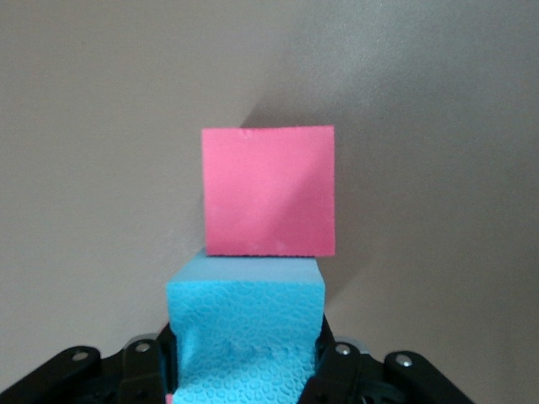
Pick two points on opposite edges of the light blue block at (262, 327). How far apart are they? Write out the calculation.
Actual size ≈ 5.8 cm
Edges: (171, 327), (320, 327)
Size in the image = 320 − 171 = 149 px
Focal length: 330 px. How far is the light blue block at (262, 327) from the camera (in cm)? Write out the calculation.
Depth = focal length × actual size ÷ size in the image = 330 × 5.8 ÷ 149 = 12.8 cm
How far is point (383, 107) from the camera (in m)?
0.199
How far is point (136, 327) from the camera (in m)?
0.222
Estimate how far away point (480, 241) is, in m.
0.202
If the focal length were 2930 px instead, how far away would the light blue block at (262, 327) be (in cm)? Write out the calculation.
Depth = focal length × actual size ÷ size in the image = 2930 × 5.8 ÷ 149 = 114.1 cm
